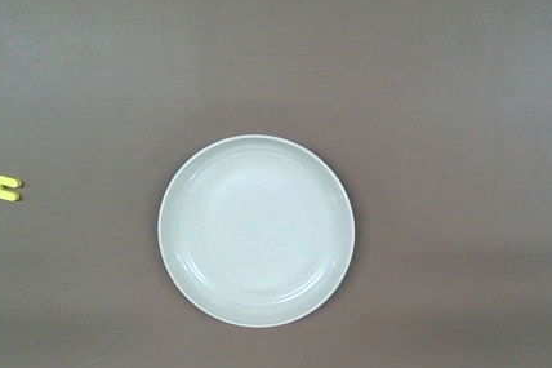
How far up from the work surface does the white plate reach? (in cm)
1.8

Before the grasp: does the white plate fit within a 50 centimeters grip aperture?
Yes

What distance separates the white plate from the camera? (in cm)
52.5

